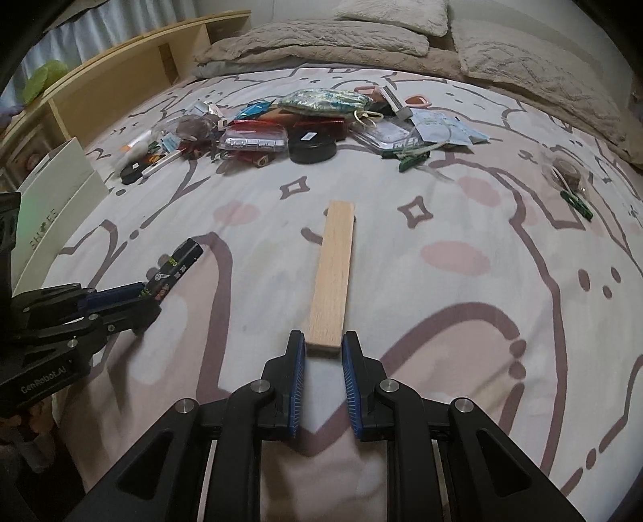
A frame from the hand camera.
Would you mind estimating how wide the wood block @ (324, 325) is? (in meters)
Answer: 0.017 metres
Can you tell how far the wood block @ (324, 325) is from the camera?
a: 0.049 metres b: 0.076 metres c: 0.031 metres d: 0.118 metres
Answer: d
